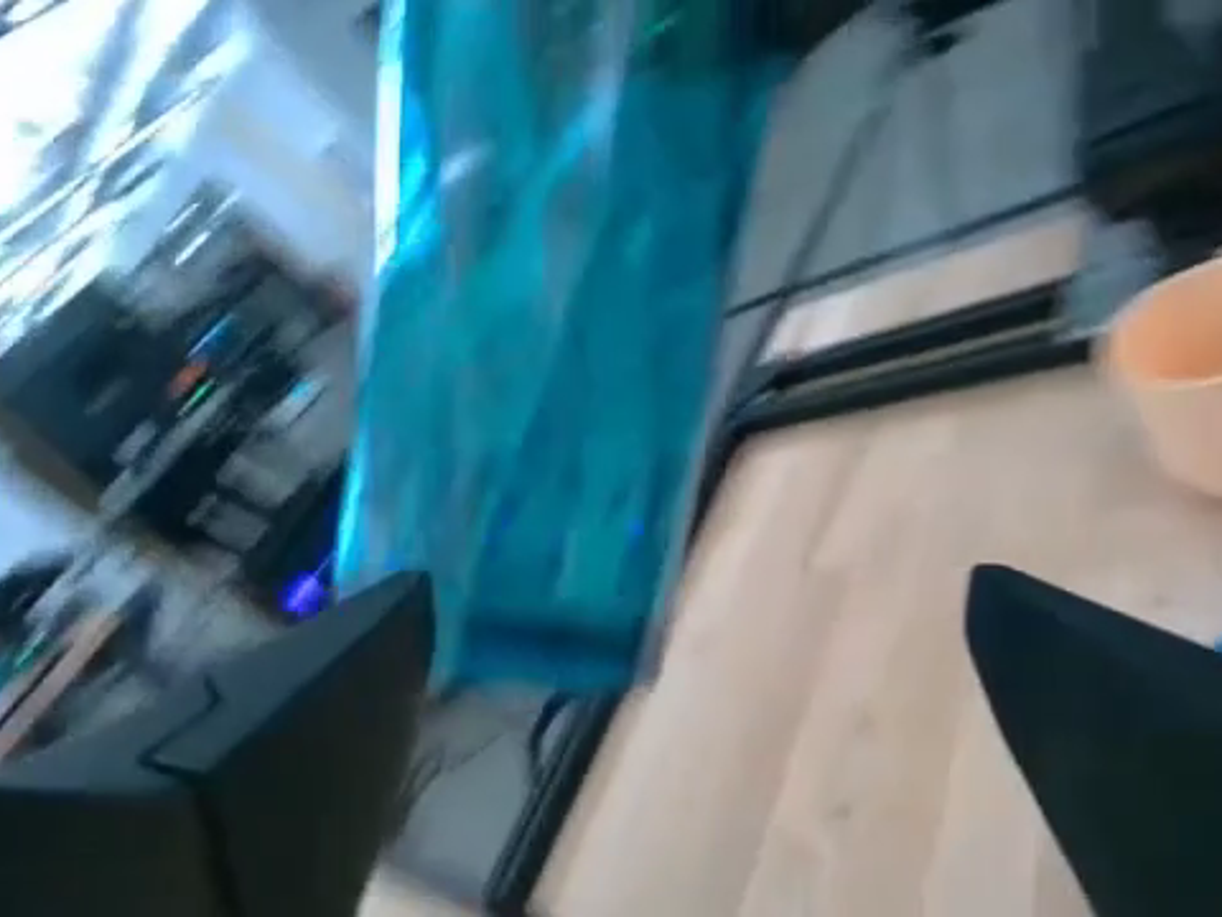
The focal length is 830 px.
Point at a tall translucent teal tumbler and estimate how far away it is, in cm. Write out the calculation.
Pixel: (568, 105)
Edge pixels: (364, 323), (714, 352)
Size in pixels = √((714 − 364)² + (352 − 323)²) = 351 px
Real size ≈ 6.9 cm
Distance = focal length × real size ÷ size in pixels = 830 × 6.9 ÷ 351 = 16.3 cm
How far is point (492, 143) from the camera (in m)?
0.157
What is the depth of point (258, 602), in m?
2.273
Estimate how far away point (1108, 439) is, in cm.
47.9
